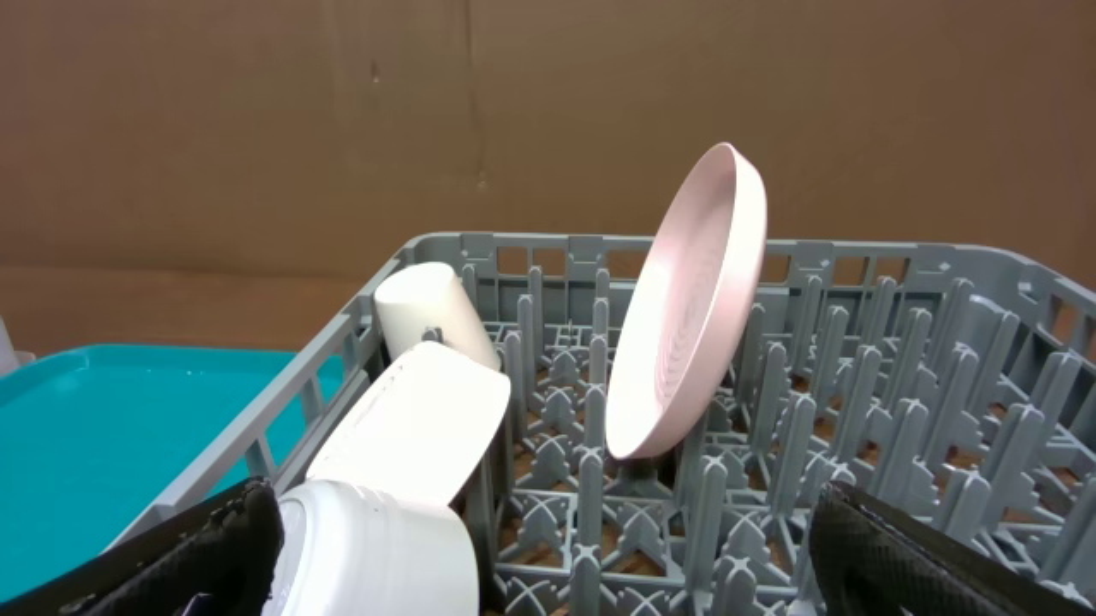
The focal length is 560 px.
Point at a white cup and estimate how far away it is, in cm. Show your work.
Position in the image: (435, 308)
Endpoints: (386, 340), (475, 310)
Apparent size = √((475 - 386)² + (340 - 310)²) = 94 px
Physical size ≈ 6.4 cm
Distance from the camera = focal length × physical size / apparent size = 560 × 6.4 / 94 = 38.1 cm
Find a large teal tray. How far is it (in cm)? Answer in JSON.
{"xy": [119, 420], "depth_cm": 42.0}
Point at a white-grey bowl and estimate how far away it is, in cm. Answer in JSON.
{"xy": [370, 548], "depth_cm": 15.6}
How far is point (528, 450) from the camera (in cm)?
37.7
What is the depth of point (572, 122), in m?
0.557
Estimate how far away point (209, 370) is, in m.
0.484
